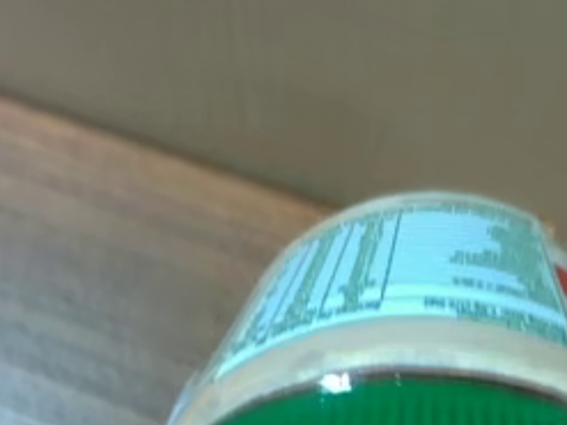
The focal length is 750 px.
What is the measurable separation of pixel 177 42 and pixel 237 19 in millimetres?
30

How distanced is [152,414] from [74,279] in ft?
0.195

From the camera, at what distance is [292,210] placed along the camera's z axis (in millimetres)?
285

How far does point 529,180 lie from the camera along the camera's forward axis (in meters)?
0.229

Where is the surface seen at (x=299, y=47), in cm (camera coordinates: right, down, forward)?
(0.6, -5.1, 23.4)

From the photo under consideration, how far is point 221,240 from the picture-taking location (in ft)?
0.919

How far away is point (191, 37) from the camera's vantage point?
0.835 feet

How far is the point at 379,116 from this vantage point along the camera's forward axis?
24.0 cm

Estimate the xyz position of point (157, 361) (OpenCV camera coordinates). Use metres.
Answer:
(-0.040, 0.049, 0.255)

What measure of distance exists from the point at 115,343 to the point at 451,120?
0.132 m

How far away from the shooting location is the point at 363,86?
0.234 meters

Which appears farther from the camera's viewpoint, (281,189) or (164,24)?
(281,189)

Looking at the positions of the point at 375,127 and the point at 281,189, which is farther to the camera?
the point at 281,189

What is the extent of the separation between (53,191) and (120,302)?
56 mm

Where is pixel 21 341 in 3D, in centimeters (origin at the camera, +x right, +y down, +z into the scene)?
(-8.4, 4.3, 26.3)

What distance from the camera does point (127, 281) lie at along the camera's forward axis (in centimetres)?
27.3

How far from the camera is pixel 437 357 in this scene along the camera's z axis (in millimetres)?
67

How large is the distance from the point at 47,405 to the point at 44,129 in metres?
0.115

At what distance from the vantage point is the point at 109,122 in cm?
31.3

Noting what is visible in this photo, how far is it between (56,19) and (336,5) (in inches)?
4.50
